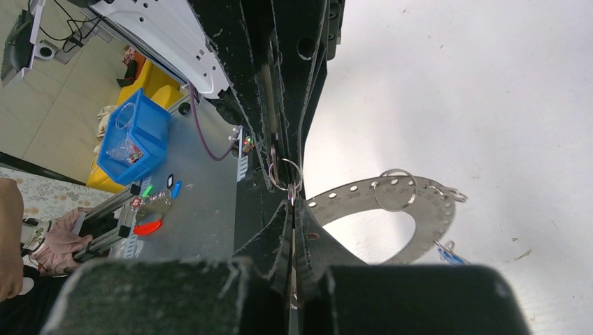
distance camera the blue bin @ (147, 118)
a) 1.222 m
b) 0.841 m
b
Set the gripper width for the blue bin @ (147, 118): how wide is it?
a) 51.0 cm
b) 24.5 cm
b
